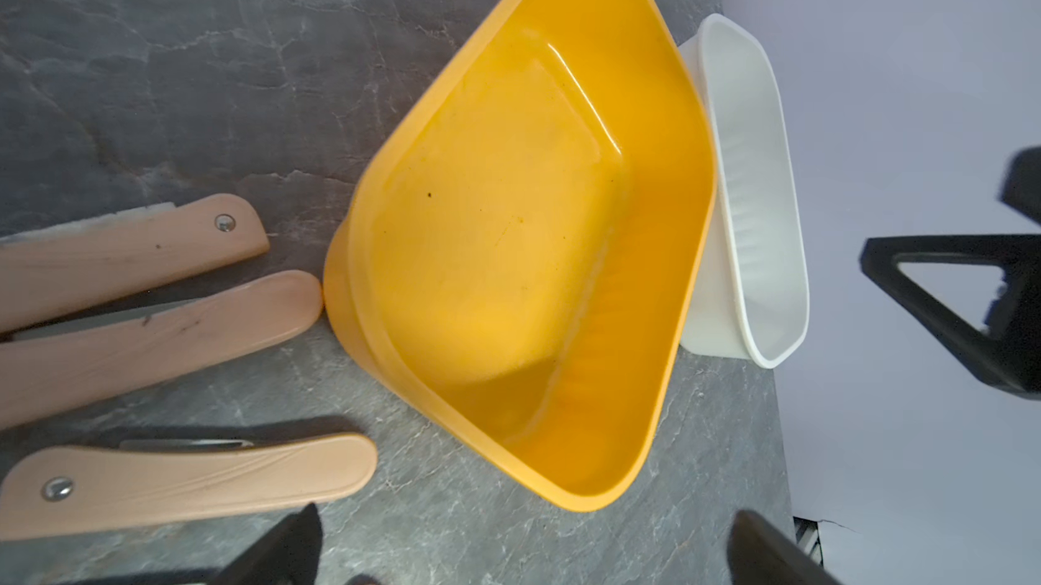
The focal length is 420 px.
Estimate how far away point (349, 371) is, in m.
0.174
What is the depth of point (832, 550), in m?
0.547
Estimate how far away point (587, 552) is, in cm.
25.8
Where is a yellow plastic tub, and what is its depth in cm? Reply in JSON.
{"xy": [515, 249], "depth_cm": 23.6}
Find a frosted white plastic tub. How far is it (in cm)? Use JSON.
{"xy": [743, 317], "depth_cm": 29.1}
